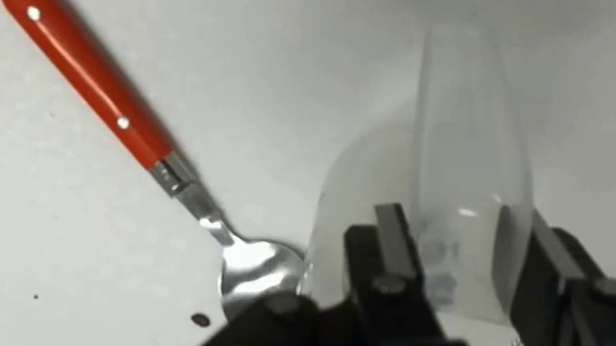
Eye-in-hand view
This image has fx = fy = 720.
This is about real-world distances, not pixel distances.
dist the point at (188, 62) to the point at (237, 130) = 3 cm
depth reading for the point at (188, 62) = 26 cm
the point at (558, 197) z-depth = 27 cm
